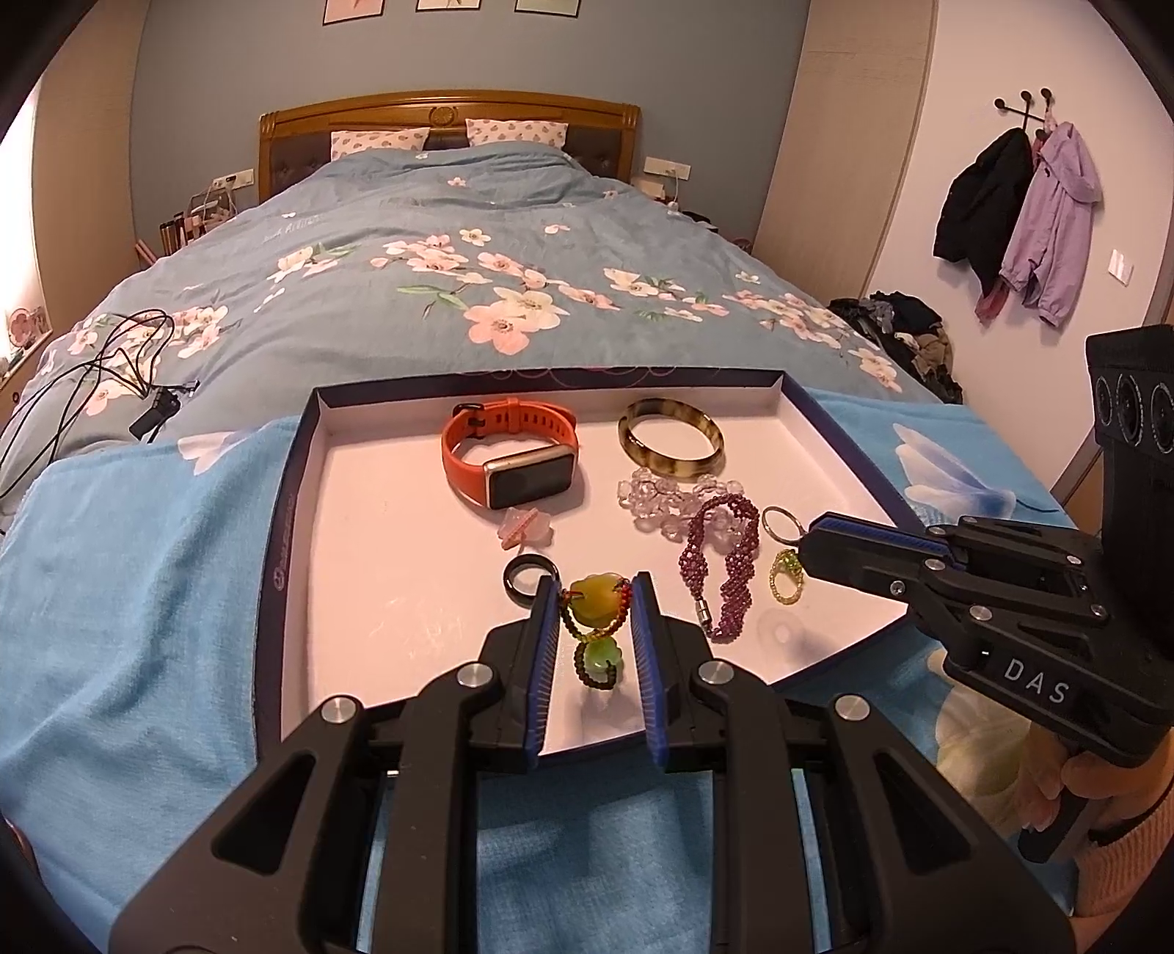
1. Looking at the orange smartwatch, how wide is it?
About 6.1 centimeters, judging by the image.
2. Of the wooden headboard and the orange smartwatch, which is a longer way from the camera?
The wooden headboard, it's more distant.
